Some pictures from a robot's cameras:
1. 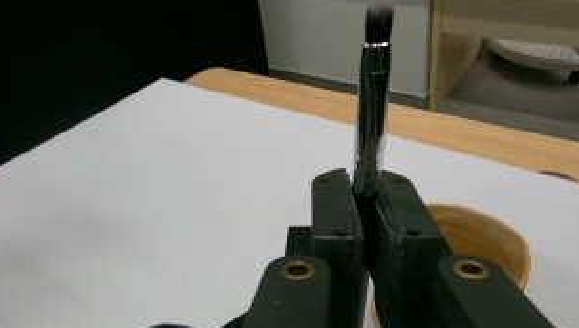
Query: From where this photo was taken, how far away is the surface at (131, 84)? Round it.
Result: 1.5 metres.
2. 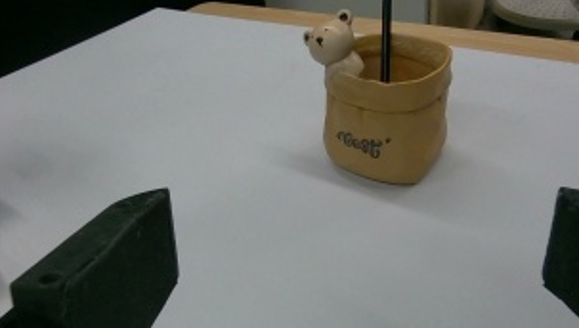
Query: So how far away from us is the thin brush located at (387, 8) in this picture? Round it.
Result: It's about 0.3 metres away.
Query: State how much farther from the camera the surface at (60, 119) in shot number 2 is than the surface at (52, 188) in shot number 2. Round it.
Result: Approximately 0.1 metres.
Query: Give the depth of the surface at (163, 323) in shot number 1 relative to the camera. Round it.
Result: Looks like 0.3 metres.
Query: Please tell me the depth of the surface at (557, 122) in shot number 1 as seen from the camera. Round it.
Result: About 1.4 metres.
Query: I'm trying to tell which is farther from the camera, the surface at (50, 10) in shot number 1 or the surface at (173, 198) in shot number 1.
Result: The surface at (50, 10) in shot number 1 is further away.
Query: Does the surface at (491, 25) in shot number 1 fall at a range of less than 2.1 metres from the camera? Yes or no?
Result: Yes
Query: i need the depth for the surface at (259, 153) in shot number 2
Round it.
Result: I'd estimate 0.3 metres.
